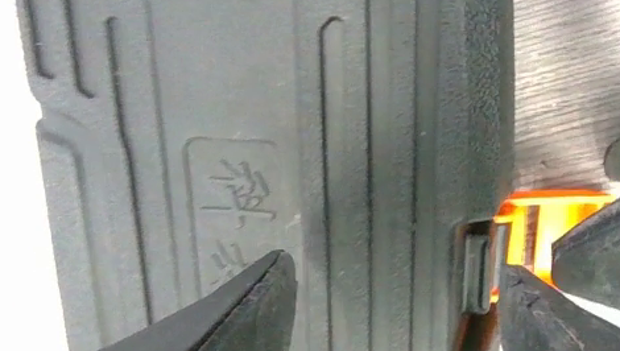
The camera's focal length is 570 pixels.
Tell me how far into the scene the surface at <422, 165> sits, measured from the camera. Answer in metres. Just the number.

0.14

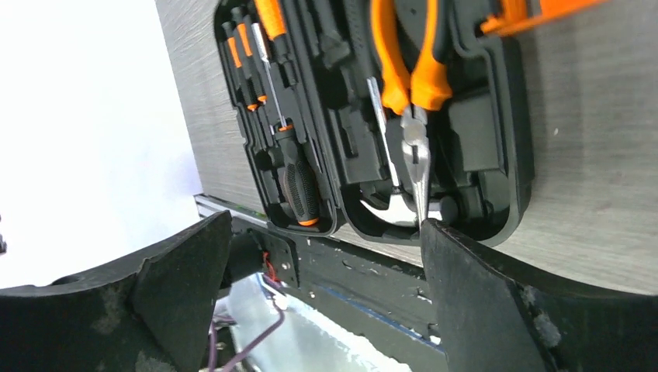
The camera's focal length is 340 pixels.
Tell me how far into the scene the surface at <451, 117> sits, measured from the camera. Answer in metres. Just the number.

0.18

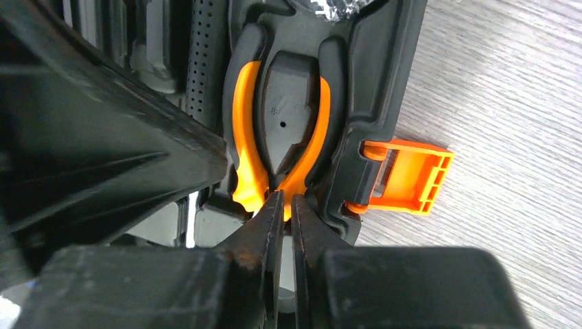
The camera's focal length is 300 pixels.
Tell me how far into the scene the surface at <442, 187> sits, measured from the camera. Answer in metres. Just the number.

0.16

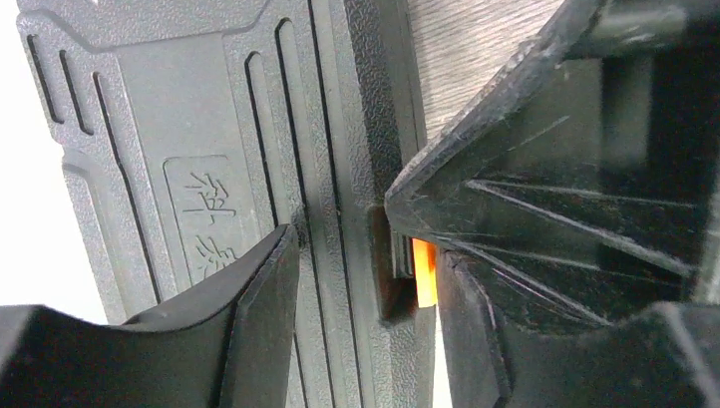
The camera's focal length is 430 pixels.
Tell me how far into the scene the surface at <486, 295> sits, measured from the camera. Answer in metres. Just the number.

0.09

